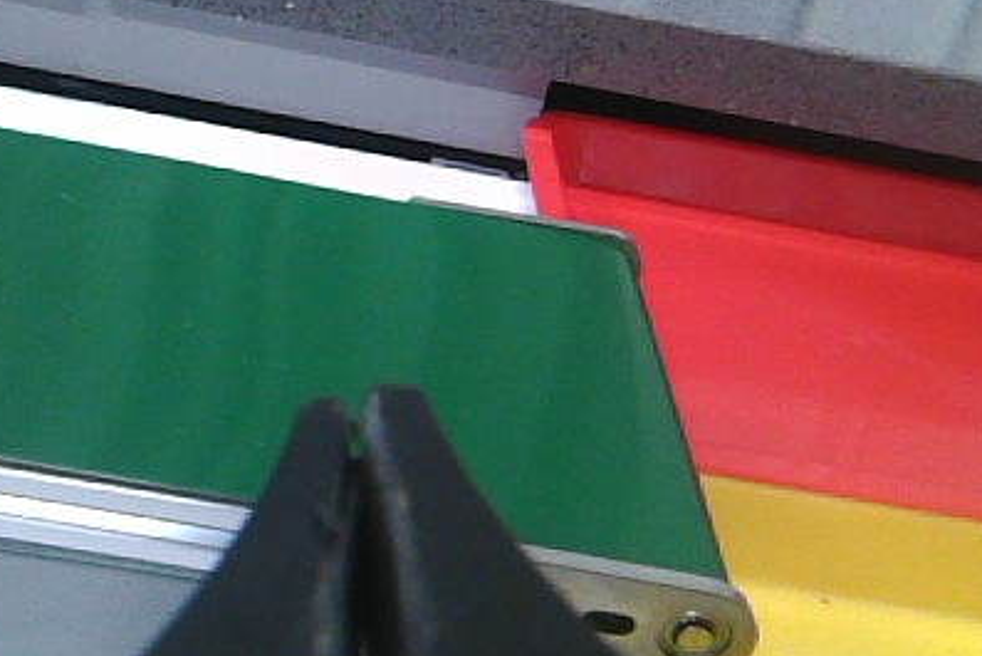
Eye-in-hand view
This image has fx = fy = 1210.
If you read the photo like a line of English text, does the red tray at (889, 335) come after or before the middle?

after

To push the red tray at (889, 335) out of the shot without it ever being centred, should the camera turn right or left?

left

